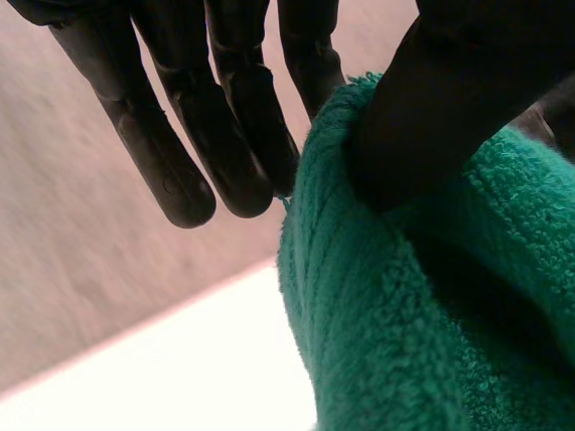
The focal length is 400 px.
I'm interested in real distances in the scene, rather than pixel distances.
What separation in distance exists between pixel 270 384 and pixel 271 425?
2.51 inches

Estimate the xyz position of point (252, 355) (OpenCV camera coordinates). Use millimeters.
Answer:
(-48, 193, 540)

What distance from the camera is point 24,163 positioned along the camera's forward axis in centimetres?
63.5

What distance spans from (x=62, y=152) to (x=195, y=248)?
29.4cm

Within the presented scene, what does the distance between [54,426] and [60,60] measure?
559 mm

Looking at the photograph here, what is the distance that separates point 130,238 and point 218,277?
0.20 meters

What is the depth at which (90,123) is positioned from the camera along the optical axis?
69.1 centimetres

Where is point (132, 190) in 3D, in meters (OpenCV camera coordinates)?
(-0.286, -0.046, 0.734)

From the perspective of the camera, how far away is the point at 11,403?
0.59 metres

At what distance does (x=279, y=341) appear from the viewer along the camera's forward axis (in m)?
0.56

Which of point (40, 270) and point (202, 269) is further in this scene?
point (202, 269)

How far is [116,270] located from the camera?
2.356 ft

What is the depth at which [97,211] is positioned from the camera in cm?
69.9

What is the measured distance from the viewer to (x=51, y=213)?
658mm

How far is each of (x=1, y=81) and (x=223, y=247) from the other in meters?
0.47

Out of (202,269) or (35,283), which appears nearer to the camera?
(35,283)

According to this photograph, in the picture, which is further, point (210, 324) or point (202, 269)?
point (202, 269)

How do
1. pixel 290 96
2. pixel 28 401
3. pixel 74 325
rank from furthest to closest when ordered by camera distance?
pixel 290 96, pixel 74 325, pixel 28 401

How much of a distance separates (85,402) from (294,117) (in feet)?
2.35

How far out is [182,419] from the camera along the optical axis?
45.6 centimetres

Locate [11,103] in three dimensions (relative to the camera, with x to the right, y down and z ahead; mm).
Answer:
(-432, -176, 624)

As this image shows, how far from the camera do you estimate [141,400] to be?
0.51 metres

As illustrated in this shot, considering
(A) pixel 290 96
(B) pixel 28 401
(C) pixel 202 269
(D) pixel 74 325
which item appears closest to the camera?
(B) pixel 28 401
